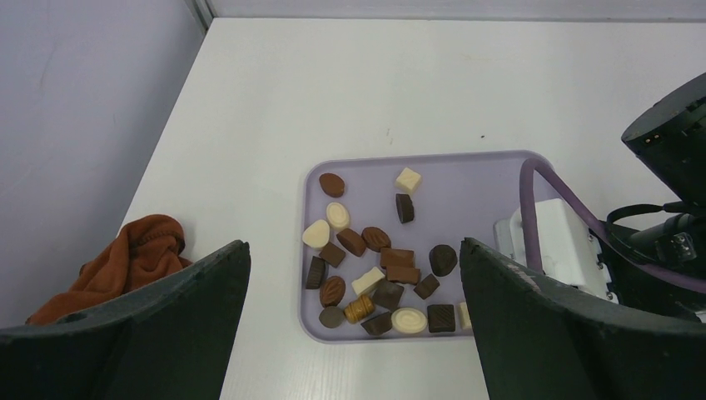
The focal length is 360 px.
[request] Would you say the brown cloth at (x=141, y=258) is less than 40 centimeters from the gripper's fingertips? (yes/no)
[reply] yes
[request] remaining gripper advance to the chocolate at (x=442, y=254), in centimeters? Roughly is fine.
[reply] 12 centimeters
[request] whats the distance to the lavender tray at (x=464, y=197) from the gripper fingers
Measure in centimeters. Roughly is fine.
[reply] 32 centimeters
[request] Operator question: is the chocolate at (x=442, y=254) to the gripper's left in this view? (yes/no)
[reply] no
